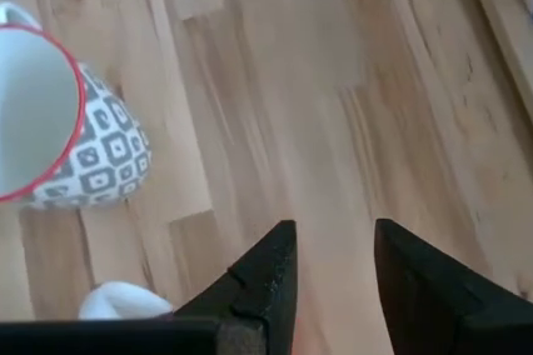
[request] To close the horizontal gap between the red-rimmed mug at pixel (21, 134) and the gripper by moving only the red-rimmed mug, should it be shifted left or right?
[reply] right
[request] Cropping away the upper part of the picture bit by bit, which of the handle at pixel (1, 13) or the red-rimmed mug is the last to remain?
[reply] the red-rimmed mug
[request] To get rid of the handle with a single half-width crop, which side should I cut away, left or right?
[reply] left
